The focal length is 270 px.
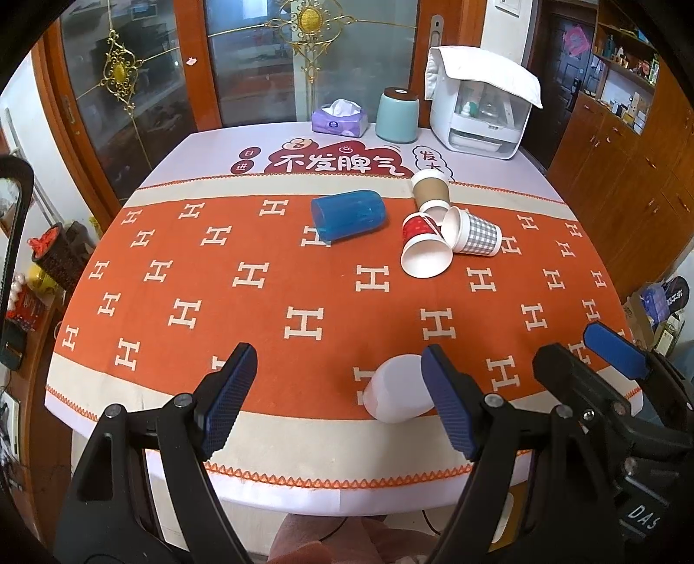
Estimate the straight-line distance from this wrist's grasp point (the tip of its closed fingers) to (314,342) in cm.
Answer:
21.0

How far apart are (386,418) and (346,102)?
761mm

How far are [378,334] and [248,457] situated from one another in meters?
0.225

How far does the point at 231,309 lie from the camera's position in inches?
13.96

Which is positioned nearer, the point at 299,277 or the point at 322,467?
the point at 322,467

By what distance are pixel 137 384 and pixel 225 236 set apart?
29.0cm

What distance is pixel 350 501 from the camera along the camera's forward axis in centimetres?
21.2

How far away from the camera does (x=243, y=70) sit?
651mm

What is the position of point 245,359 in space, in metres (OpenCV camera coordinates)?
(-0.037, 0.033, 0.097)

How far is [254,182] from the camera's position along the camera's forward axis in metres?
0.544

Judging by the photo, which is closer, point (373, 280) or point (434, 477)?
point (434, 477)

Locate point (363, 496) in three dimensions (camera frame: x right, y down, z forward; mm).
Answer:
(26, 241, 217)

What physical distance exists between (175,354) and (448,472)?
1.247 ft

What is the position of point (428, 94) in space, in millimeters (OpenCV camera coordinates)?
(289, -588, 692)

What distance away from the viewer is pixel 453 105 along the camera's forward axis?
577 millimetres

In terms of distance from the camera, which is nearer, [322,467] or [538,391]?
[322,467]

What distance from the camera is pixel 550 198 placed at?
589 mm

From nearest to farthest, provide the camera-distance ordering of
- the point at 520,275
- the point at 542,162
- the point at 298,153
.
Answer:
the point at 520,275, the point at 298,153, the point at 542,162

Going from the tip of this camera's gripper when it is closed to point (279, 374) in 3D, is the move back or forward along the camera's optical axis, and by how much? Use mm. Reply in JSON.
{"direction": "forward", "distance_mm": 173}

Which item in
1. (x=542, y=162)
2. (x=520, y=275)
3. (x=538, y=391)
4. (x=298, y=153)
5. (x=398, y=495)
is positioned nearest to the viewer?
(x=398, y=495)

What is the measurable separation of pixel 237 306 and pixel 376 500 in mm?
310

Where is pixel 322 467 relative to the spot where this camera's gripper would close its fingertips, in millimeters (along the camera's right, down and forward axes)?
(-19, 176, 107)

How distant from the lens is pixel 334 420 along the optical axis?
272 mm

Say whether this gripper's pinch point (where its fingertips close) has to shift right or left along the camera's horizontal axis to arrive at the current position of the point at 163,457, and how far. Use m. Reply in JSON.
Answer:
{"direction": "left", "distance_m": 0.044}

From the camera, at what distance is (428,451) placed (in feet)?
0.814

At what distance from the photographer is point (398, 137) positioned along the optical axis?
2.208 feet

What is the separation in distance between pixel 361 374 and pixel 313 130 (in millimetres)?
688
